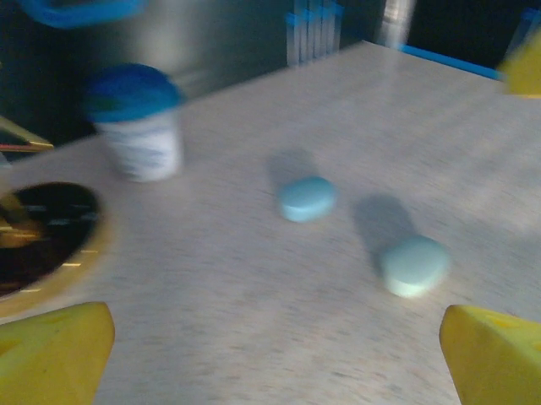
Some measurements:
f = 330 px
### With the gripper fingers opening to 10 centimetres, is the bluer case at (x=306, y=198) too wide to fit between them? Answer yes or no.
no

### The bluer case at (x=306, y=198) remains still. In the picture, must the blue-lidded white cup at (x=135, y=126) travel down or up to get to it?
down

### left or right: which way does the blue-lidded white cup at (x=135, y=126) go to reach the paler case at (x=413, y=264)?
right

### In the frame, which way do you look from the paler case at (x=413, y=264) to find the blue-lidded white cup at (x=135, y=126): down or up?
up

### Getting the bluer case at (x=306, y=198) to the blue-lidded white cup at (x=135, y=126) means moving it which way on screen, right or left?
left

